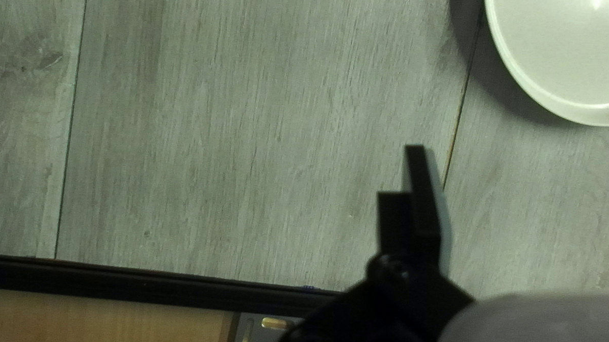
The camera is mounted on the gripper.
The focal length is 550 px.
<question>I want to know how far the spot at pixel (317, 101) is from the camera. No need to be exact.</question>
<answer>46 centimeters from the camera.</answer>
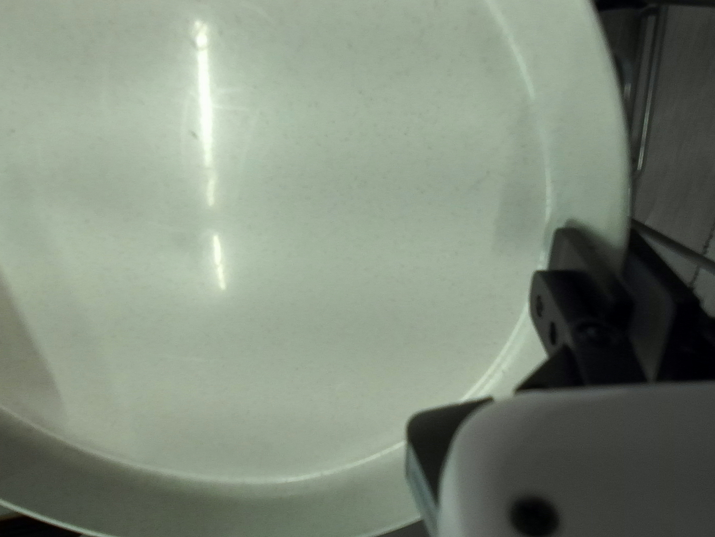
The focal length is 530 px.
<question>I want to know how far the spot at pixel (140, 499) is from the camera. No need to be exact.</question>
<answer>21 centimeters from the camera.</answer>
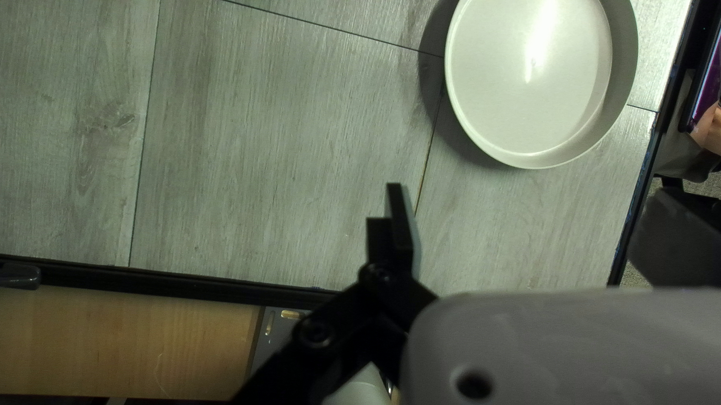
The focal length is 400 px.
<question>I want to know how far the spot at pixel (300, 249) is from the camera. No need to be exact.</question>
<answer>48 centimeters from the camera.</answer>
